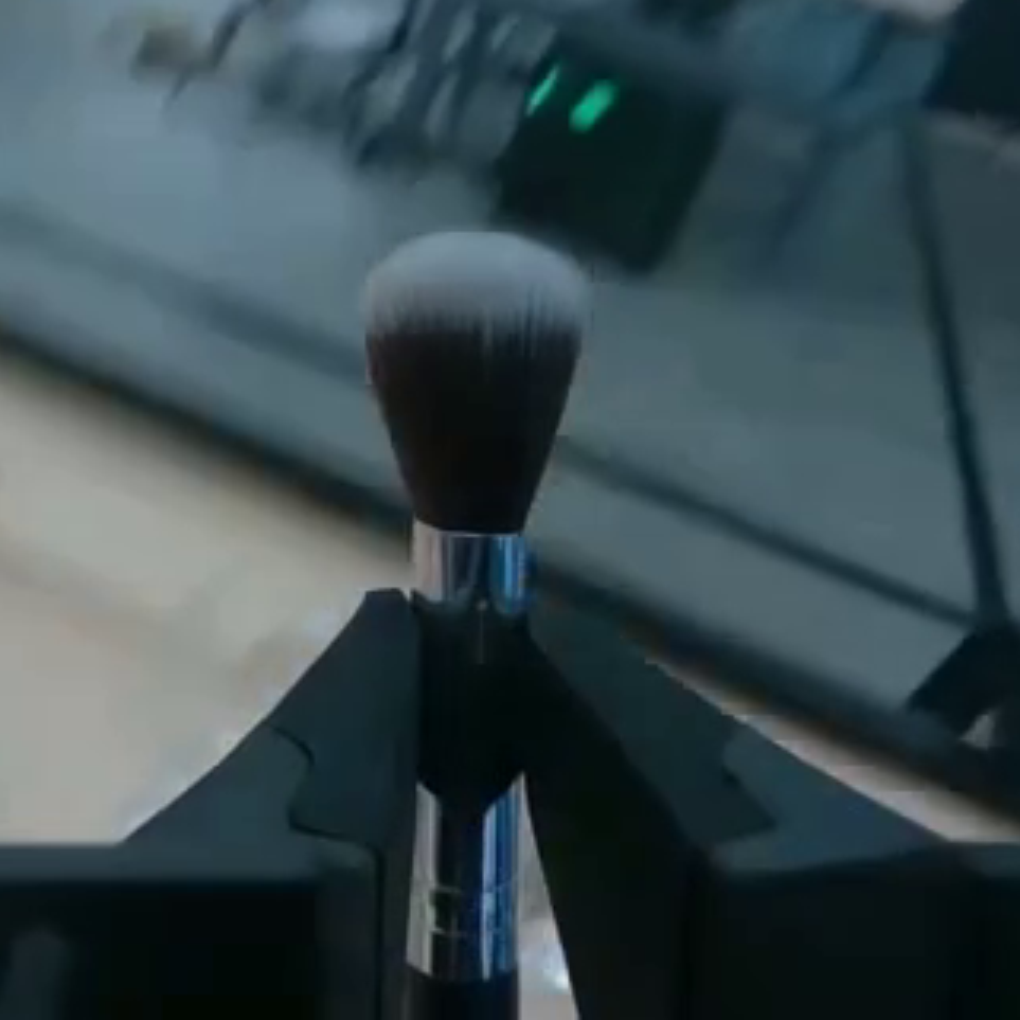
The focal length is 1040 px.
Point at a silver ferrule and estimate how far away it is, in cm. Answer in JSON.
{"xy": [468, 564], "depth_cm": 9.7}
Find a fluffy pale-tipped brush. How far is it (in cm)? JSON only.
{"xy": [475, 300], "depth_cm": 9.4}
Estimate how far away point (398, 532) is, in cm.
45.6
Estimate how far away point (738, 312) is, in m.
2.749
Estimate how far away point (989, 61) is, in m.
2.959
